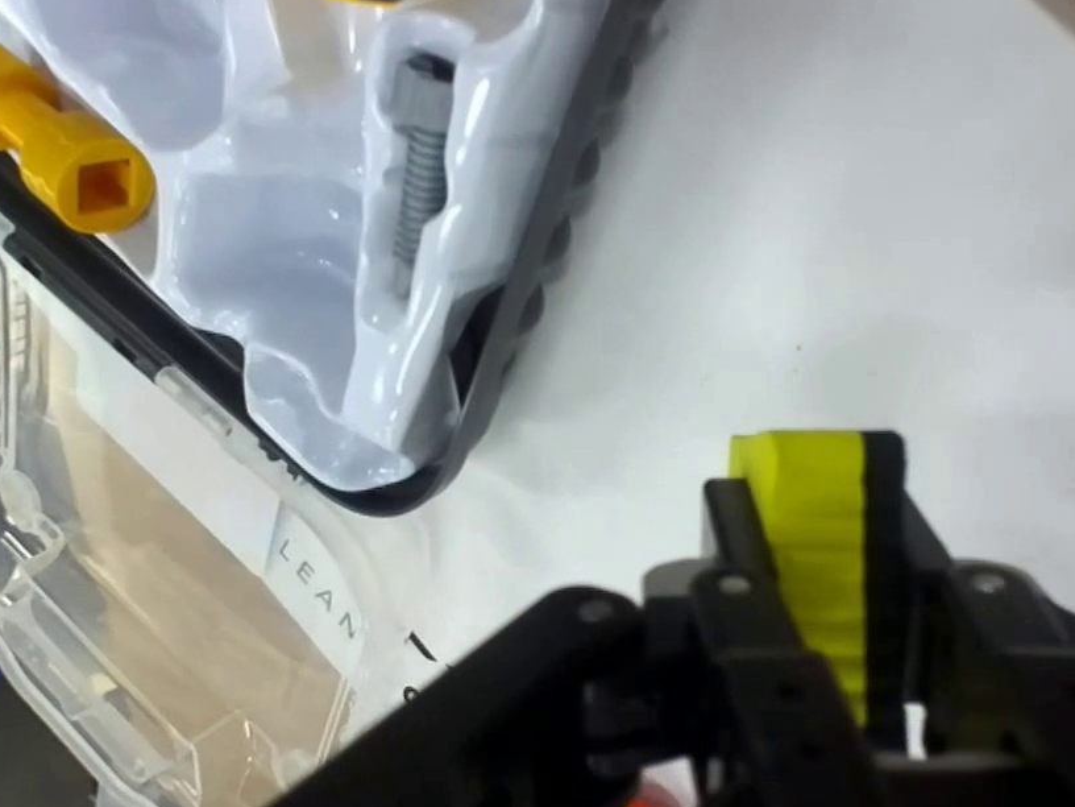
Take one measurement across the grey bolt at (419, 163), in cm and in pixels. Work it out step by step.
Actual size ≈ 4.3 cm
Edges: (415, 262), (424, 54)
Size in the image = √((424 - 415)² + (262 - 54)²) = 208 px
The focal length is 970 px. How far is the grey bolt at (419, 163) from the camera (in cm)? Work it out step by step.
Distance from the camera = focal length × actual size / size in the image = 970 × 4.3 / 208 = 20.1 cm
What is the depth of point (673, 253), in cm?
23.1
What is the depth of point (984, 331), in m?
0.194
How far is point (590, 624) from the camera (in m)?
0.117
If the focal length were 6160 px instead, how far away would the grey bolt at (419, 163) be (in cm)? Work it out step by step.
Distance from the camera = focal length × actual size / size in the image = 6160 × 4.3 / 208 = 127.3 cm
